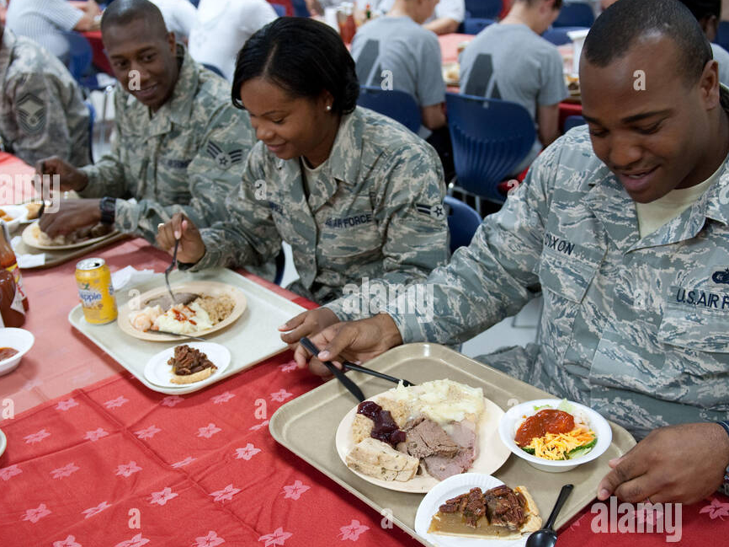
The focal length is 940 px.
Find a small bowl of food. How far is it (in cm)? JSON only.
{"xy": [555, 433], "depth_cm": 121.2}
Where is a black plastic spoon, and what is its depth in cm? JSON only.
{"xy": [545, 533], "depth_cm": 106.3}
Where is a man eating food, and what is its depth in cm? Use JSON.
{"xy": [686, 283], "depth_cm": 128.3}
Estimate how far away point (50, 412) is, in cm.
139.1
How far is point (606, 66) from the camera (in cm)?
116.4
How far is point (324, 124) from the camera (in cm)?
165.3
